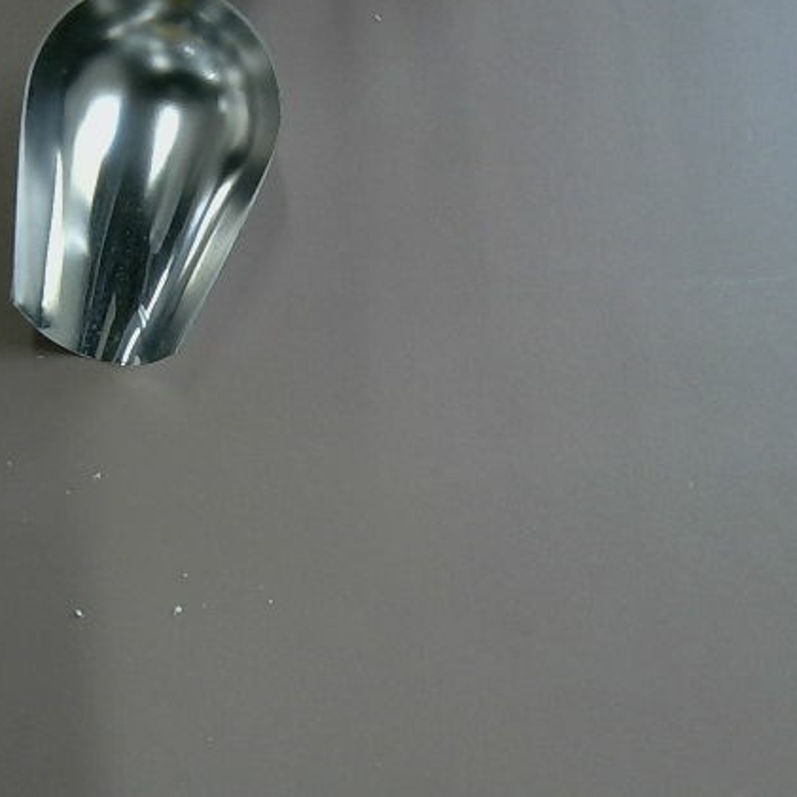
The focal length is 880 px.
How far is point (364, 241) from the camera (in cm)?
37.3
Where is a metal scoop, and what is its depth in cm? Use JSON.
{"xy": [150, 120], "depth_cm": 34.4}
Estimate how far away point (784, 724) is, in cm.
36.7
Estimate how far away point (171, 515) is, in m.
0.360
